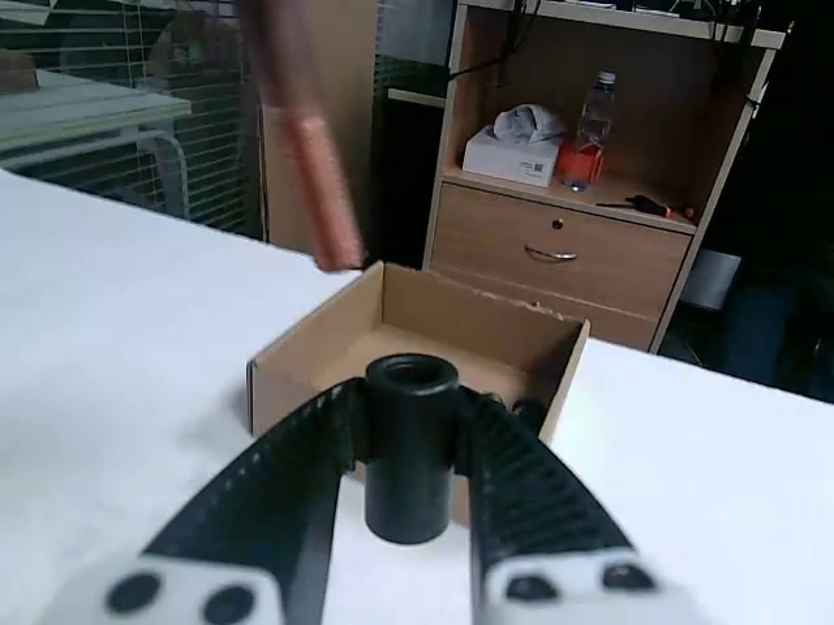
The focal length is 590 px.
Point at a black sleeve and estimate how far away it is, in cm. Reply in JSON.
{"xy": [411, 444], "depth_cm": 12.3}
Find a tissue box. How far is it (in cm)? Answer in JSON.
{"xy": [515, 162], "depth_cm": 119.7}
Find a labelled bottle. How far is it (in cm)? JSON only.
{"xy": [589, 130], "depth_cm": 115.8}
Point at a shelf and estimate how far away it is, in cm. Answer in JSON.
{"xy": [574, 195], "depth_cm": 116.9}
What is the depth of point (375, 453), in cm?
12.7
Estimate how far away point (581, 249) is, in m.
1.168
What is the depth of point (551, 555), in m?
0.080
